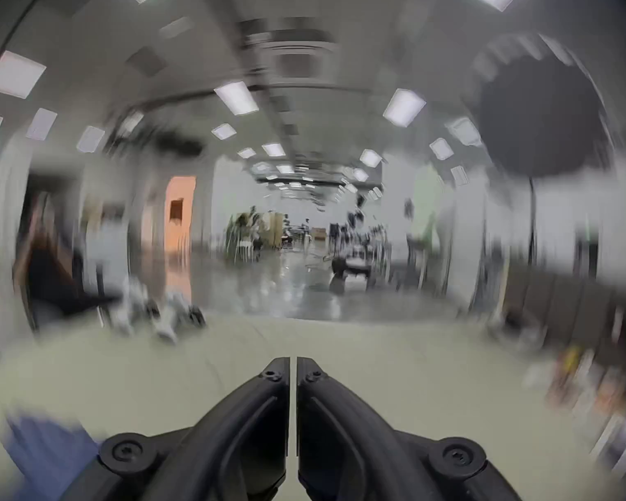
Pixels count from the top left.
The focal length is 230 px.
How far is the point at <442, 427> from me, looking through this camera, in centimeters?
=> Approximately 35.3 centimeters
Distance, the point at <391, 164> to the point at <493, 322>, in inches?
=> Approximately 185.7 inches
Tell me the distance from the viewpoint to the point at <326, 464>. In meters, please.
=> Approximately 0.063 meters
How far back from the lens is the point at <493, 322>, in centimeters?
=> Approximately 82.0 centimeters
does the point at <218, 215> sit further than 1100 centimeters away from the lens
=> No
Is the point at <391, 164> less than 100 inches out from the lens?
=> No
